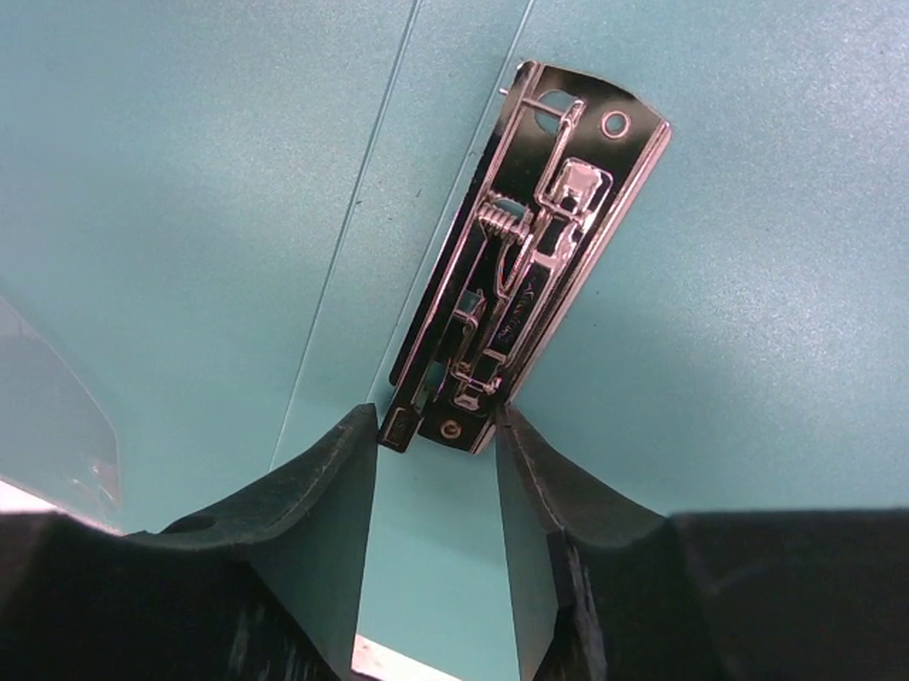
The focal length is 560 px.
object length the metal clip at [575, 145]: 10.6 cm.
width across the metal clip at [575, 145]: 3.2 cm.
range to the metal clip at [575, 145]: 11.4 cm.
